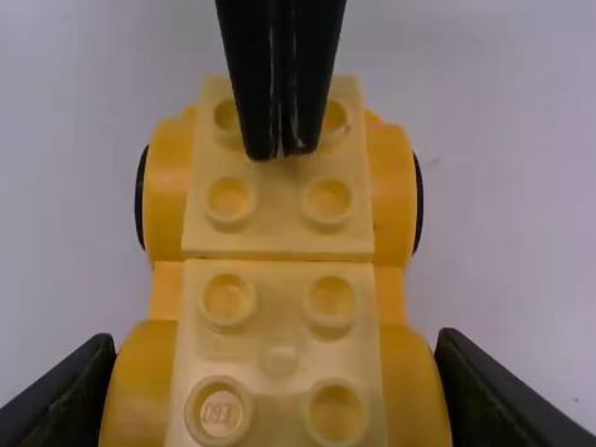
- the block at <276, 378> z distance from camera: 0.072 m
